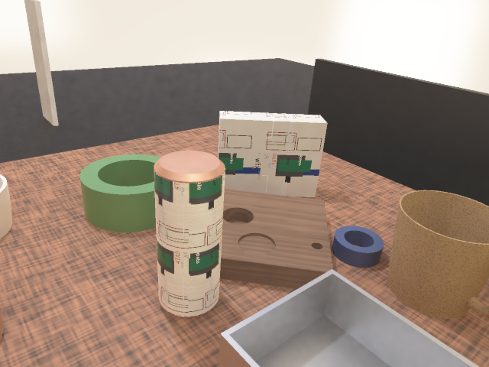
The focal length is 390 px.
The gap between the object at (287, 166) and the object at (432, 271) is 15 centimeters.
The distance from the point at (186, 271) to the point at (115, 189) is 17 centimeters.
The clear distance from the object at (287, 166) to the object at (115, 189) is 5 centimeters.
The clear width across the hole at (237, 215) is 4 centimeters.
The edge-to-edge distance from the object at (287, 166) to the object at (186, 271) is 17 centimeters.
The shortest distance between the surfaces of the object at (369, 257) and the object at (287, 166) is 10 centimeters.
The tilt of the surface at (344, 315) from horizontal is 90°.
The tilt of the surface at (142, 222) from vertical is 0°.
